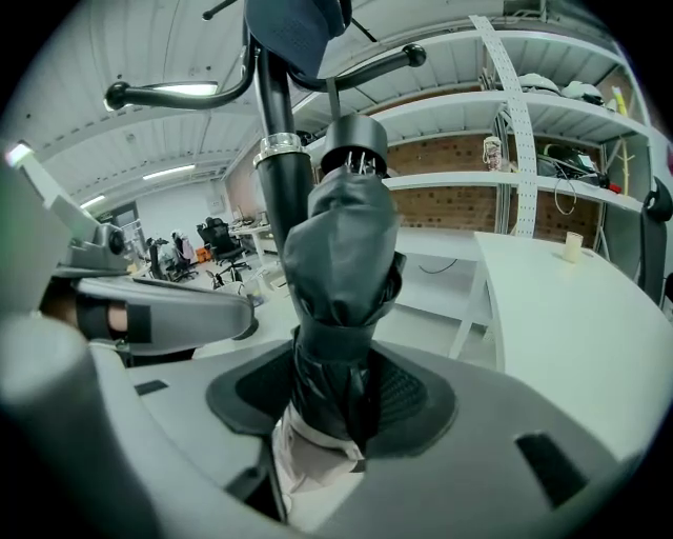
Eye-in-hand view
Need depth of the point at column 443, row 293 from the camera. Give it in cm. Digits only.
110.6
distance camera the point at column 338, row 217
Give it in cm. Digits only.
7.9
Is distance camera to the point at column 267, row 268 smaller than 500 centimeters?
yes
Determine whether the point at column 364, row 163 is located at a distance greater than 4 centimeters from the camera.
yes
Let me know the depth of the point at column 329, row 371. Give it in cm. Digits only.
8.7
